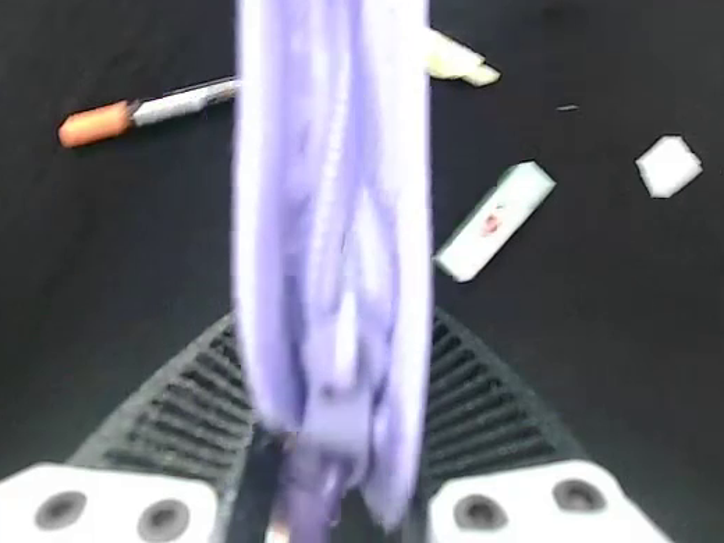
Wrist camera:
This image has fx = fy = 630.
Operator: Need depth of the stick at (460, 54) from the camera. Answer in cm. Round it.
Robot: About 30 cm.
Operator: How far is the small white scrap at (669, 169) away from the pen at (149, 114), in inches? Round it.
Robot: About 10 in.
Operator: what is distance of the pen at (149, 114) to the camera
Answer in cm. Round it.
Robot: About 28 cm.
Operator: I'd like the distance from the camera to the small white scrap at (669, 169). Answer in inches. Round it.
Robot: About 12 in.
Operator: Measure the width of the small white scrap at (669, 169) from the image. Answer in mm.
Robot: About 30 mm.
